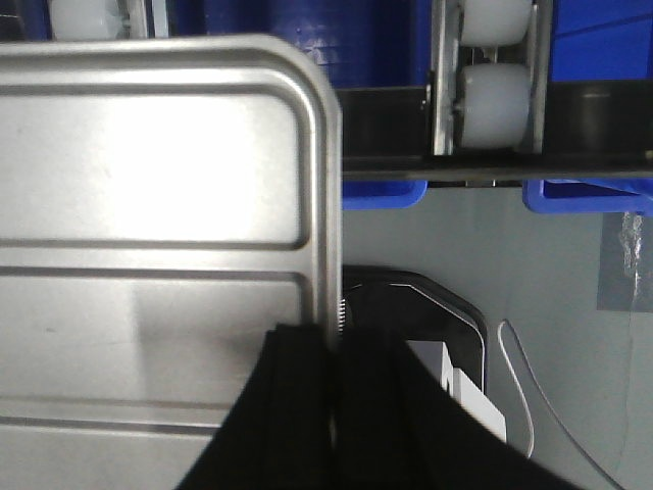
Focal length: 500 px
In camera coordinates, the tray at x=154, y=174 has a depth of 12.7 centimetres.
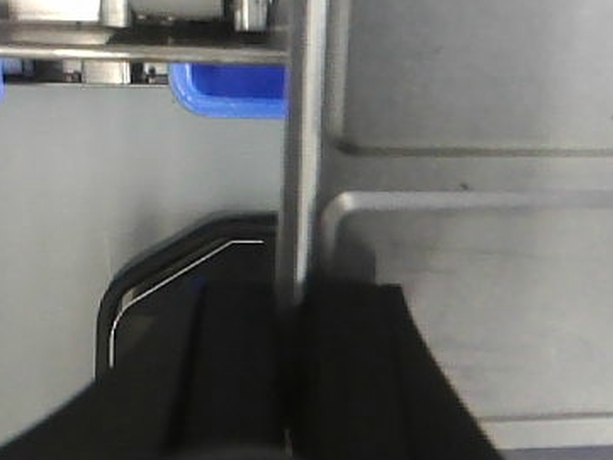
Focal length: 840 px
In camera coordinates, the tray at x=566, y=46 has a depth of 11.7 centimetres.
